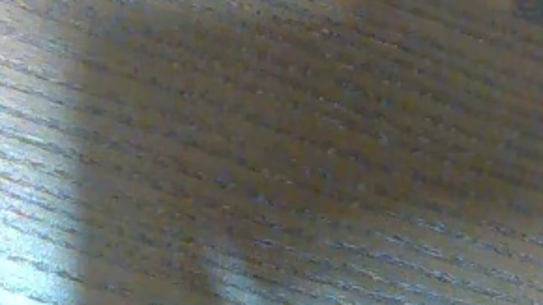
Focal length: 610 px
point (160, 68) camera distance (millimetres): 112
point (27, 75) observed depth (millimetres): 114
point (90, 42) observed depth (millimetres): 112
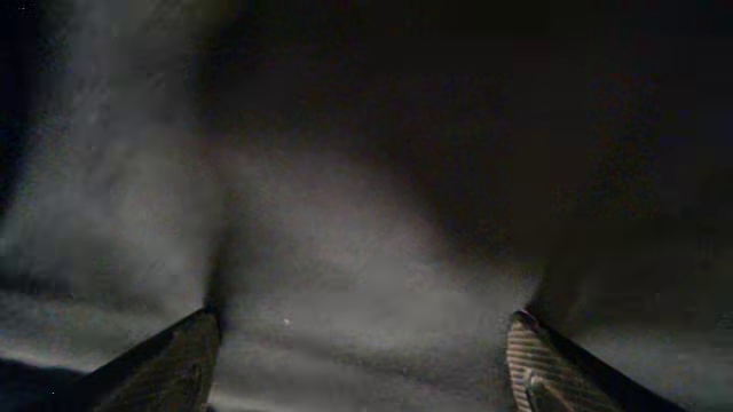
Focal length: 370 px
point (630, 172) camera distance (millimetres): 71
point (244, 374) observed depth (millimetres): 109
point (383, 107) observed depth (millimetres): 69
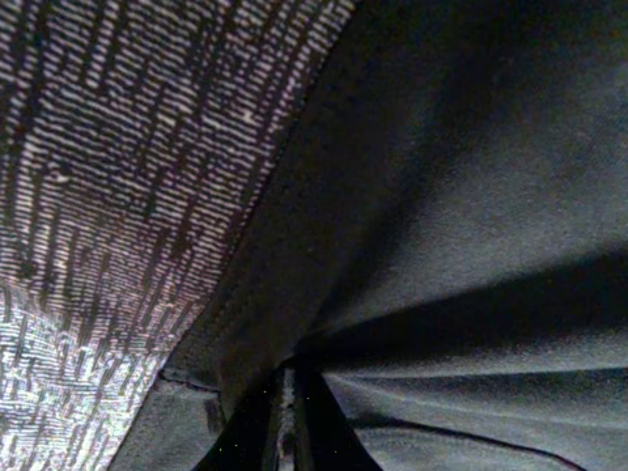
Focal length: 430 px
point (390, 283) camera distance (millimetres): 81
point (117, 175) observed depth (millimetres): 58
point (496, 102) observed depth (millimetres): 63
